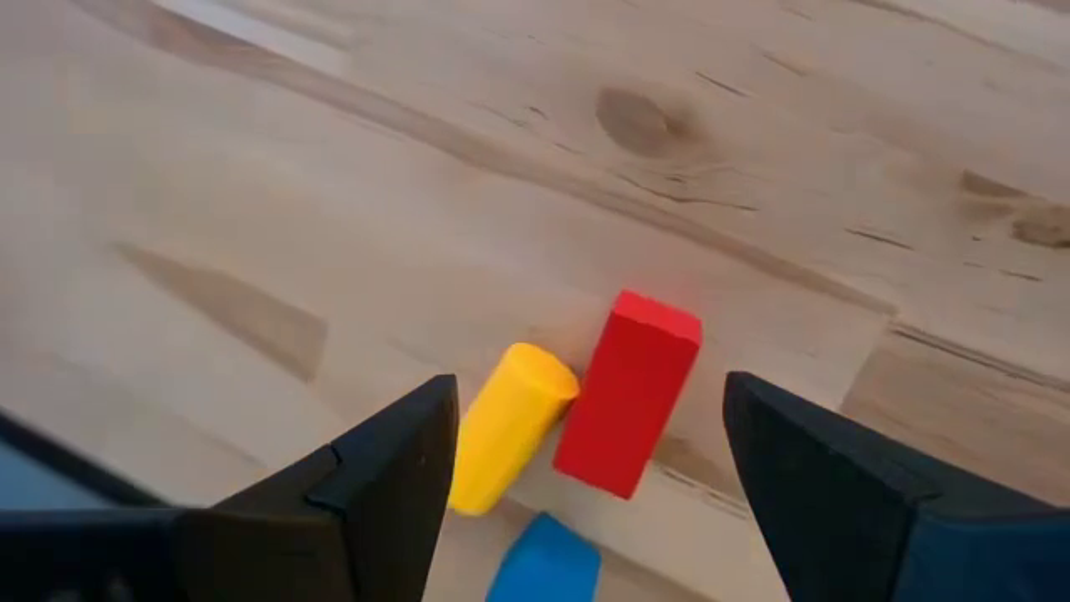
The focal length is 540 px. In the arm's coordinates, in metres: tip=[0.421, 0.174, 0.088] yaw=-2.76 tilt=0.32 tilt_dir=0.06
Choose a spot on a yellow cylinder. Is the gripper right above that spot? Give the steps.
Yellow cylinder: at (507, 425)
Spot straight below the gripper: (642, 311)
Error right in the picture ≈ -0.043 m
Error up in the picture ≈ -0.042 m
Picture right, in the arm's axes = (cos(yaw), sin(yaw)) = (cos(-2.76), sin(-2.76)) = (-0.928, -0.372)
Picture up, in the arm's axes = (-sin(yaw), cos(yaw)) = (0.372, -0.928)
Move = error right × picture right + error up × picture up = -0.043 × (-0.928, -0.372) + (-0.042) × (0.372, -0.928) = (0.024, 0.055) m
New position = tip + move = (0.421, 0.174) + (0.024, 0.055) = (0.445, 0.229) m
Length of the move = √(0.024² + 0.055²) = 0.060 m
Lined up (within 0.02 m)? 0.060 ≥ 0.02, so no
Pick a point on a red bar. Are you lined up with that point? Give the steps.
Red bar: at (627, 393)
Spot straight below the gripper: (642, 311)
Error right in the picture ≈ -0.003 m
Error up in the picture ≈ -0.026 m
Picture right, in the arm's axes = (cos(yaw), sin(yaw)) = (cos(-2.76), sin(-2.76)) = (-0.928, -0.372)
Picture up, in the arm's axes = (-sin(yaw), cos(yaw)) = (0.372, -0.928)
Move = error right × picture right + error up × picture up = -0.003 × (-0.928, -0.372) + (-0.026) × (0.372, -0.928) = (-0.007, 0.025) m
New position = tip + move = (0.421, 0.174) + (-0.007, 0.025) = (0.414, 0.199) m
Length of the move = √((-0.007)² + 0.025²) = 0.026 m
Lined up (within 0.02 m)? 0.026 ≥ 0.02, so no
